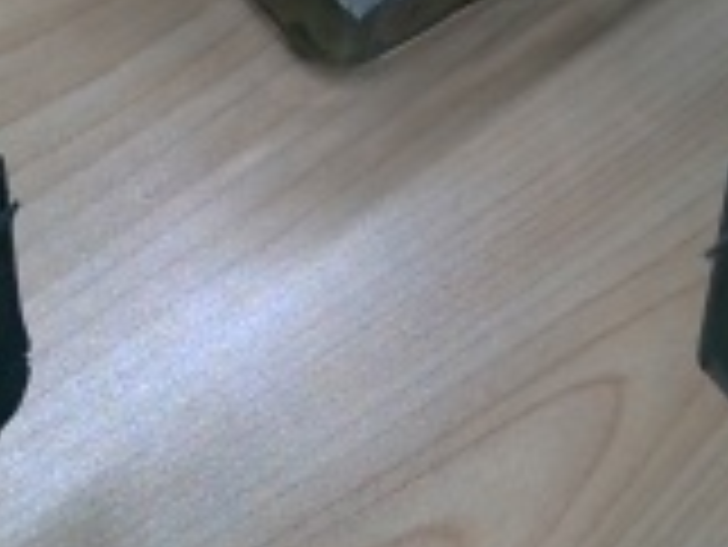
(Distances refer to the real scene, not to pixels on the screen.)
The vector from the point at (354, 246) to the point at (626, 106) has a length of 65 millimeters.
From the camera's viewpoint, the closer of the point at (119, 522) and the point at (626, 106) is the point at (119, 522).
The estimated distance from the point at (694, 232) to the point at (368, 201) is 61 millimeters.
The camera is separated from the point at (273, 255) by 165 millimeters.
